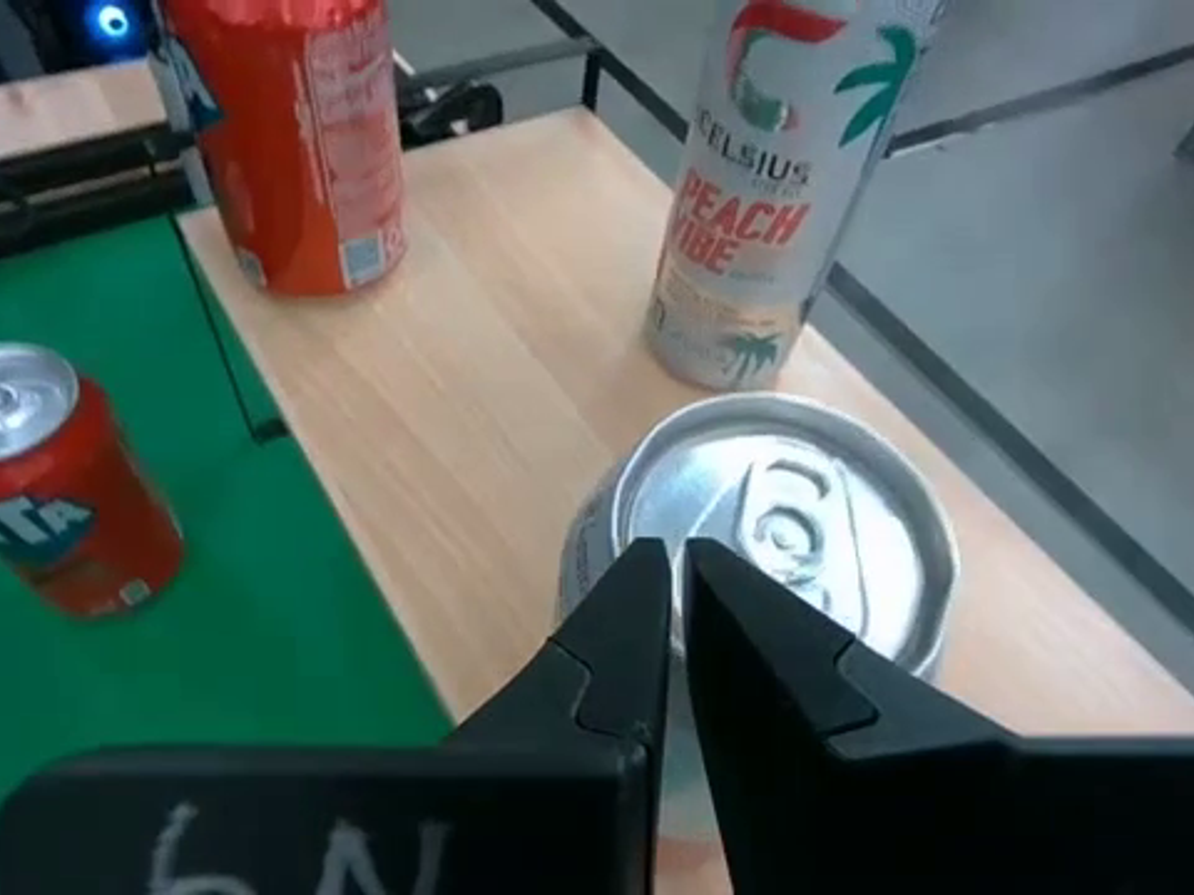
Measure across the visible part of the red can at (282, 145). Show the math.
Real size ≈ 6.2 cm
Edges: (201, 152), (400, 136)
Size in pixels = √((400 − 201)² + (152 − 136)²) = 200 px
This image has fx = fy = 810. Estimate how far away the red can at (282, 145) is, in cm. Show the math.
Distance from the camera = focal length × real size ÷ size in pixels = 810 × 6.2 ÷ 200 = 25.1 cm
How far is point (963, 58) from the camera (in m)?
2.579
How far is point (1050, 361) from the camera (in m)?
1.795
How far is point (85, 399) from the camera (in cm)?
30.0
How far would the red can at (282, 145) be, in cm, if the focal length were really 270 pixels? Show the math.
Distance from the camera = focal length × real size ÷ size in pixels = 270 × 6.2 ÷ 200 = 8.4 cm
